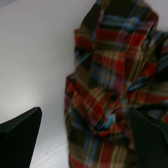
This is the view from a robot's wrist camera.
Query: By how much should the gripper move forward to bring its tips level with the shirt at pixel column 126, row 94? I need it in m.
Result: 0.085 m
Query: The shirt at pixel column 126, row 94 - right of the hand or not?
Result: yes
